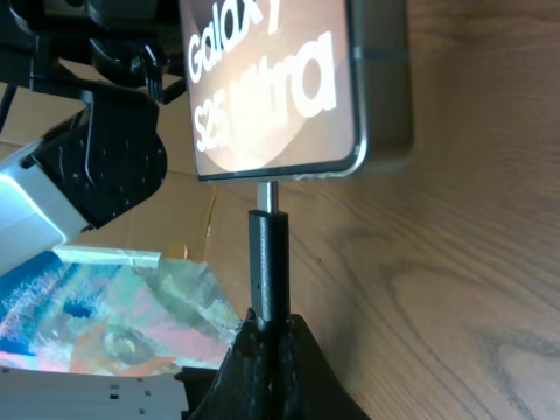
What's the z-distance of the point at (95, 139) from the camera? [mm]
About 202 mm
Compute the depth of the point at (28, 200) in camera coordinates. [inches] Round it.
About 8 in
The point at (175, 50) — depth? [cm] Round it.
About 16 cm
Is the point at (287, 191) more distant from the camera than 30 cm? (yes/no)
Yes
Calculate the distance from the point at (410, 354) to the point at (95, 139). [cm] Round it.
About 30 cm
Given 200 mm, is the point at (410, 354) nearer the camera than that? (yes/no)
No
